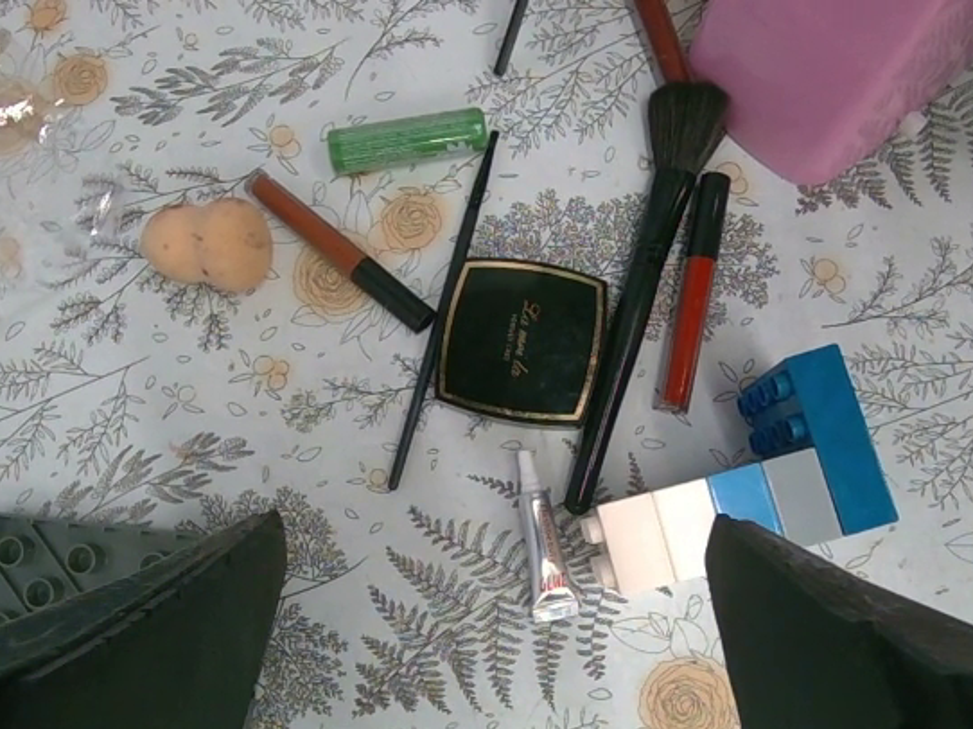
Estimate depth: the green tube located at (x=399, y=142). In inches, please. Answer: Roughly 13.1 inches.
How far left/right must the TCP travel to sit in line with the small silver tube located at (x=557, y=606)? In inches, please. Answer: Right by 1.0 inches.
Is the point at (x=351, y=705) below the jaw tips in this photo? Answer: Yes.
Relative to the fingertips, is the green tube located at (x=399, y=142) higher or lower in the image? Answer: Higher.
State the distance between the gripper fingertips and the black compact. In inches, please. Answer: Roughly 6.9 inches.
